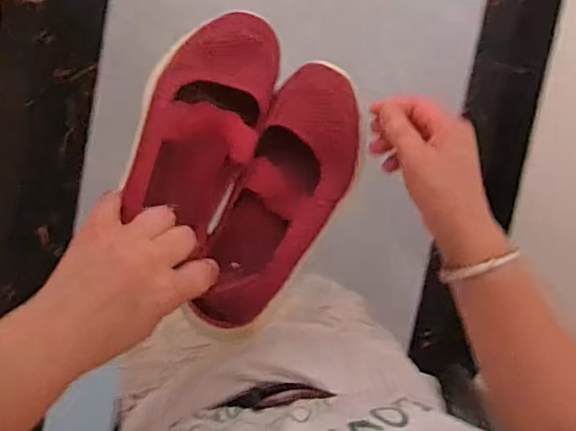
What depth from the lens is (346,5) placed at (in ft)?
4.320

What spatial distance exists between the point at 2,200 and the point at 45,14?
42.2 centimetres

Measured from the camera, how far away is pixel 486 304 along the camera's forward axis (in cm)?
46.0

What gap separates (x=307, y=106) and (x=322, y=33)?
931 mm

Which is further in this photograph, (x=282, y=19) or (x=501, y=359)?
(x=282, y=19)

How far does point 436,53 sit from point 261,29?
945 mm

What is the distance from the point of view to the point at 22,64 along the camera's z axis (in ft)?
4.065

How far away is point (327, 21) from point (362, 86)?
0.552 feet

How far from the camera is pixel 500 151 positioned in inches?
50.68

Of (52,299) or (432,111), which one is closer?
(52,299)

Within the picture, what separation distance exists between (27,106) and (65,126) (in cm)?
9.2

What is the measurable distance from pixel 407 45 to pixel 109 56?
0.670 m

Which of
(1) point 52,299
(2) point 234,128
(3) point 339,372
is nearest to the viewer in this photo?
(1) point 52,299

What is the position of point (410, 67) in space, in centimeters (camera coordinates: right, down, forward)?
(28.2, -34.1, 133.3)

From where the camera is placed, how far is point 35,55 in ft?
4.062

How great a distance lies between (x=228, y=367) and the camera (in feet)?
1.573

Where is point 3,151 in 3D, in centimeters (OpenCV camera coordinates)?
(-63.1, -14.2, 127.7)

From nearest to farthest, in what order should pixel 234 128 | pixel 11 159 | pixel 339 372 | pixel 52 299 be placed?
pixel 52 299, pixel 234 128, pixel 339 372, pixel 11 159

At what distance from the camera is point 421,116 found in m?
0.467

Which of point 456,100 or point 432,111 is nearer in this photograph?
point 432,111

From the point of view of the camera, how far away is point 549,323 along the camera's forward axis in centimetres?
43.4

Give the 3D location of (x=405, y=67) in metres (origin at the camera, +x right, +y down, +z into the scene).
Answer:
(0.270, -0.339, 1.334)

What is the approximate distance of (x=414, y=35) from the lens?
4.339ft
